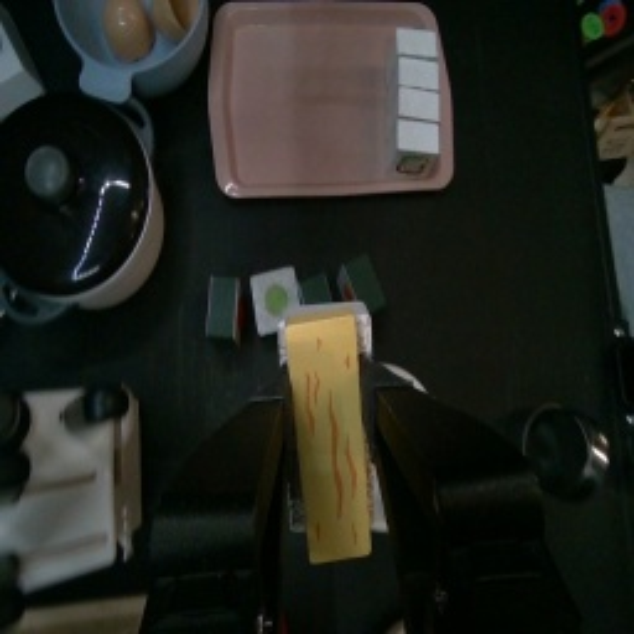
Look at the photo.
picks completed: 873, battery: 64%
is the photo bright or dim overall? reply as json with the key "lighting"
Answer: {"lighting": "dim"}
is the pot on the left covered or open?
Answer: covered with a lid
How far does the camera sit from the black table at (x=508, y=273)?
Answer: It's 42.4 centimetres away.
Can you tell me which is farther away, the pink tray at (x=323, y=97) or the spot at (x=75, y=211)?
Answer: The more distant is the pink tray.
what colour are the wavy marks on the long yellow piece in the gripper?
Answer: orange-red
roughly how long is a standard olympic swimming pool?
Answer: 50 metres
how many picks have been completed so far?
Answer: 873 picks have been completed so far.
